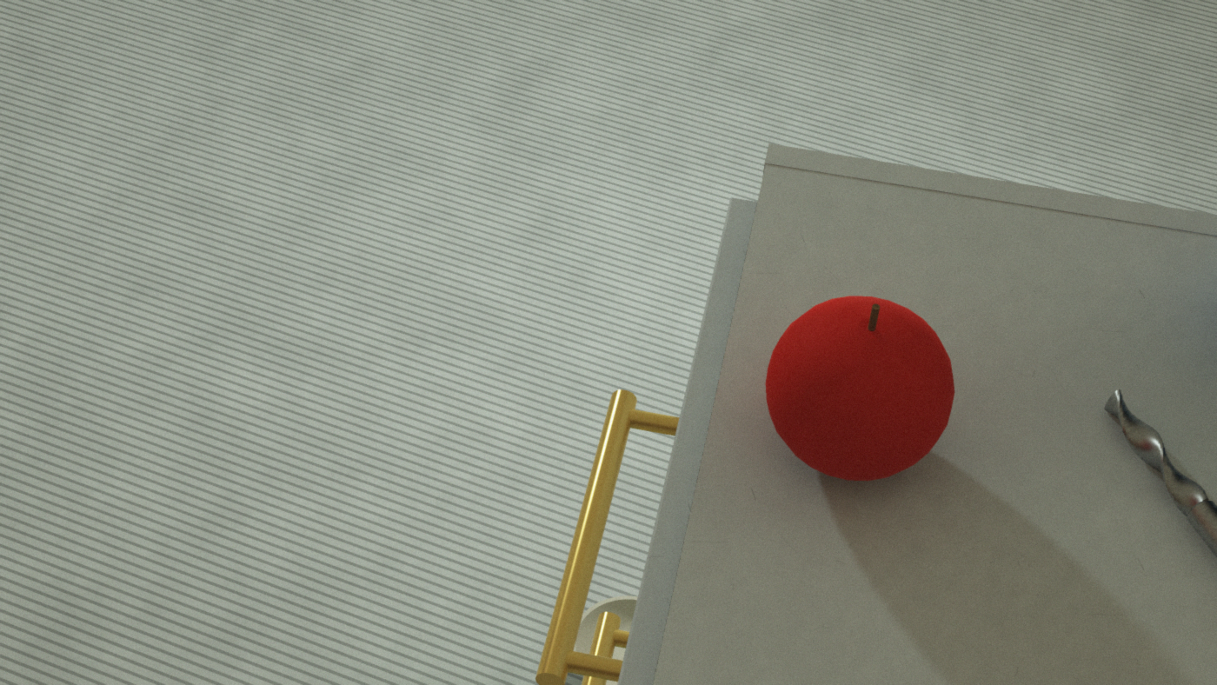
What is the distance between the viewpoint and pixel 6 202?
5.387 ft

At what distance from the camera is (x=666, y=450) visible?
1474 mm

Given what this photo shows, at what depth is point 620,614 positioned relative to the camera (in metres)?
1.35

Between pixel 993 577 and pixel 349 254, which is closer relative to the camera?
pixel 993 577

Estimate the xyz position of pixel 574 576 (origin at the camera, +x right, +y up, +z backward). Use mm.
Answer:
(-13, -88, -691)

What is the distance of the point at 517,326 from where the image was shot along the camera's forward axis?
5.124 feet

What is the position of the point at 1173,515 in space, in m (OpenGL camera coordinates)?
(0.190, -0.058, -0.620)

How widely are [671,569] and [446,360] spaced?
0.93 metres

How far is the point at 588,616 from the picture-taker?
133.5cm

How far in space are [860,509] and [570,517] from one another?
0.82 meters

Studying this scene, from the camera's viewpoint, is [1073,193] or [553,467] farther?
[553,467]

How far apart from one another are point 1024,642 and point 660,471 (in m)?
0.88

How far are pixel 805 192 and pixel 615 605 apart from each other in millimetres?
674

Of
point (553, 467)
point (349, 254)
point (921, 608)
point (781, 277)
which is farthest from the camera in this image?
point (349, 254)

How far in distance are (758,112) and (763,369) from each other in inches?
44.73

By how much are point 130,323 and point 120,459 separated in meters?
0.15

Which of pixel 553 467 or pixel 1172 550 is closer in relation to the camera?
pixel 1172 550

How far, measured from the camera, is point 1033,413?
2.129 feet

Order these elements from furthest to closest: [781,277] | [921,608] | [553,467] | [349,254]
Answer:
[349,254], [553,467], [781,277], [921,608]

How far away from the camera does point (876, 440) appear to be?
58.9 centimetres

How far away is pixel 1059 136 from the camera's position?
69.29 inches

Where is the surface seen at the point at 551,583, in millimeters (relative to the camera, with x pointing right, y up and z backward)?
(-43, -181, -1381)

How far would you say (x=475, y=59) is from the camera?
180.6 centimetres
